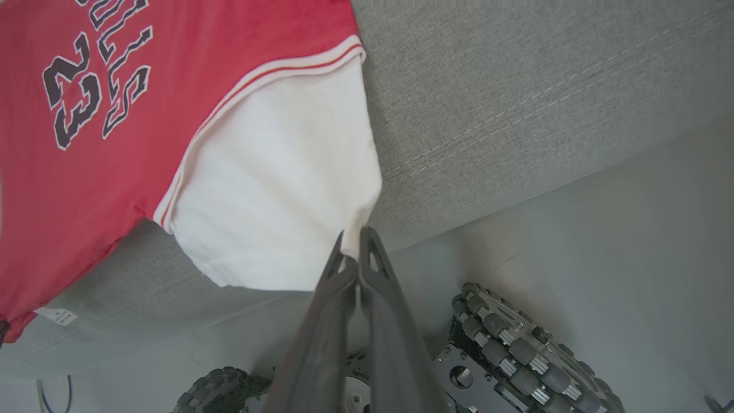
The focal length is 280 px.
Q1. is the camera less than 3 inches away from the white sleeve @ (275,189)
True or false?
A1. False.

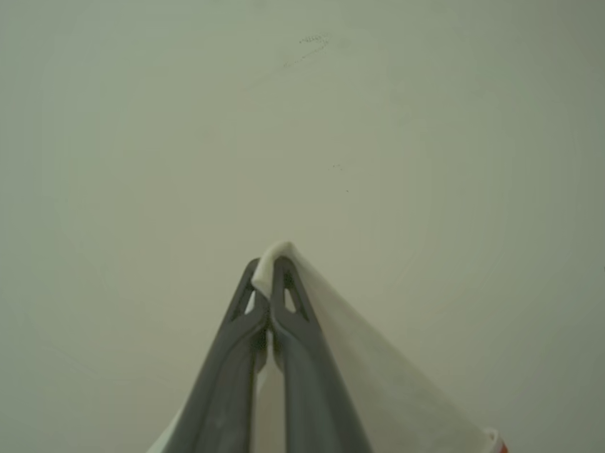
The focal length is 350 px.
Q2. is the camera less than 32 inches away from point (583,67)
True or false?
A2. True.

